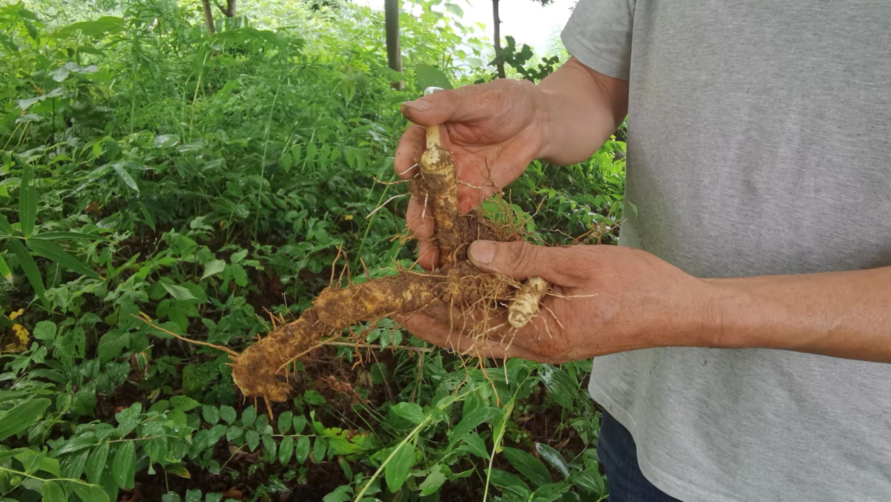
wondering how long the large tuber root located at (x=397, y=286) is
I need it in millimeters. Number only.
Answer:
165
